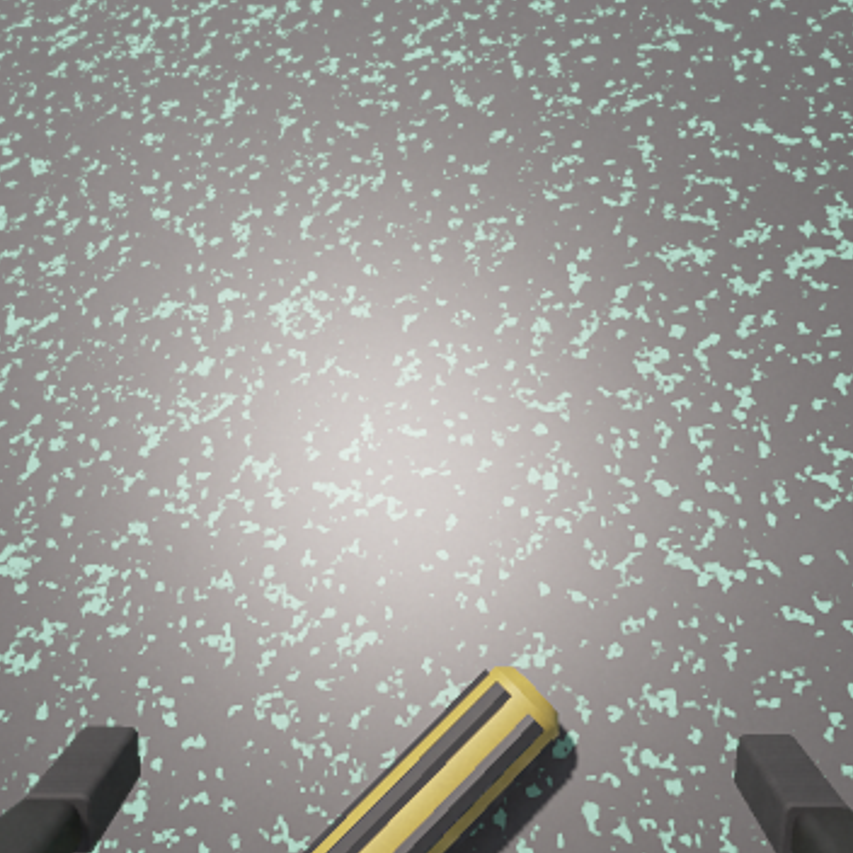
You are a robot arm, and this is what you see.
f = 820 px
[request] What's the left-right separation from the fingertips to the screwdriver seen at (396, 834)? Give it in cm. Answer in a sentence.
[reply] The sideways correction needed to align the end effector with the screwdriver seen at (396, 834) is 0.9 centimetres left.
[request] What's the left-right separation from the fingertips to pixel (182, 415)? Give it in cm. Answer in a sentence.
[reply] The sideways correction needed to align the end effector with pixel (182, 415) is 8.0 centimetres left.
[request] What's the left-right separation from the fingertips to pixel (750, 226)? Give it in cm. Answer in a sentence.
[reply] The sideways correction needed to align the end effector with pixel (750, 226) is 9.2 centimetres right.
[request] What's the remaining forward stroke to pixel (182, 415)? Give it in cm. Answer in a sentence.
[reply] For the fingertips to be even with pixel (182, 415), the arm must advance 12.4 centimetres.
[request] What's the along-axis gap between the gripper tips and the screwdriver seen at (396, 834)? Give it in cm. Answer in a sentence.
[reply] The remaining forward travel before the fingers are even with the screwdriver seen at (396, 834) is 2.7 centimetres.
[request] how far do the fingers have to go forward to get to pixel (750, 226)
Give it in cm. Answer in a sentence.
[reply] The forward offset of pixel (750, 226) from the gripper's fingertips along the gripper's pointing direction is 12.7 centimetres.
[request] From the hand camera, give the screwdriver seen at (396, 834)'s vertical offset from the gripper centerline. Give it in cm. Answer in a sentence.
[reply] The TCP, moving up or down in the tool frame to center on the screwdriver seen at (396, 834), needs to go 3.5 centimetres down.
[request] vertical distance from gripper axis to pixel (182, 415) (end-effector frame)? Give it in cm. Answer in a sentence.
[reply] Aligning the fingers with pixel (182, 415), as seen in the wrist camera, takes a vertical move of 4.0 centimetres up.
